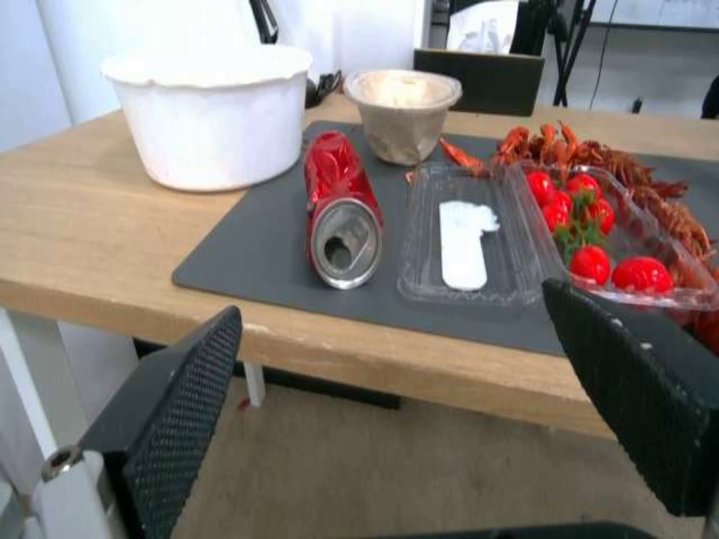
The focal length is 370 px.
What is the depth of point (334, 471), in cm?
101.9
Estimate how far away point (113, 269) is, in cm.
30.1
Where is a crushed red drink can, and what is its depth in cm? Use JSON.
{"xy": [343, 208], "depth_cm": 26.1}
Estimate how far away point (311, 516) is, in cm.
93.5
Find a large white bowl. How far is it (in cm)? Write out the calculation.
Pixel: (216, 120)
Edge pixels: (129, 125), (303, 114)
Apparent span = √((303 - 129)² + (125 - 114)²) = 174 px
Actual span ≈ 18.5 cm
Distance = focal length · actual span / apparent span = 370 · 18.5 / 174 = 39.3 cm
